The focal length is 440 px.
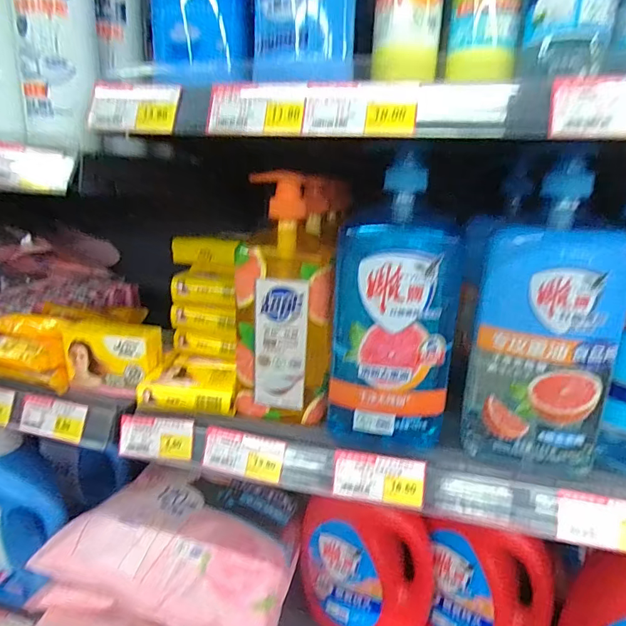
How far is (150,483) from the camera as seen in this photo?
2.041 feet

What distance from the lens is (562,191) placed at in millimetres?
345

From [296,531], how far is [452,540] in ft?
0.67

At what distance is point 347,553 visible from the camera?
552mm

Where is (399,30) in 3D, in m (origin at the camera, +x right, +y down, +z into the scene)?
(0.069, -0.223, 0.352)

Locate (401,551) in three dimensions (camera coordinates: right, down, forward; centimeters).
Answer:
(11.1, 29.9, 55.1)

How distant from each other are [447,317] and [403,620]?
435mm

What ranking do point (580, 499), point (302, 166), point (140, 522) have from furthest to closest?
point (302, 166)
point (140, 522)
point (580, 499)

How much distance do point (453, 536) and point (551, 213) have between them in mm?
399

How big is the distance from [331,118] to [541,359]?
9.44 inches

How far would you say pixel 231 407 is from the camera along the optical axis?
1.466 feet

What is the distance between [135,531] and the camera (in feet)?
1.82

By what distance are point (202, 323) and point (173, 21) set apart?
294mm

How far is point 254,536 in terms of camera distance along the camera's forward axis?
56.6cm

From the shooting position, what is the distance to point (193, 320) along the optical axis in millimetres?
508

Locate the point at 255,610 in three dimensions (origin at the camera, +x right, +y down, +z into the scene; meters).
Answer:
(-0.064, 0.333, 0.496)

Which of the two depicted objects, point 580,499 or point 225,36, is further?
point 225,36

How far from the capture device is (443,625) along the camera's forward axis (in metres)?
0.56

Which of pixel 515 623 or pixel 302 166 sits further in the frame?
pixel 302 166

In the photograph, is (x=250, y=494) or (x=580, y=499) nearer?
(x=580, y=499)

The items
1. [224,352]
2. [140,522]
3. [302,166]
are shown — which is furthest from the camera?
[302,166]

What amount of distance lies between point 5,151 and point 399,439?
443 mm

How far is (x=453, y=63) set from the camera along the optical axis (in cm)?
36.5
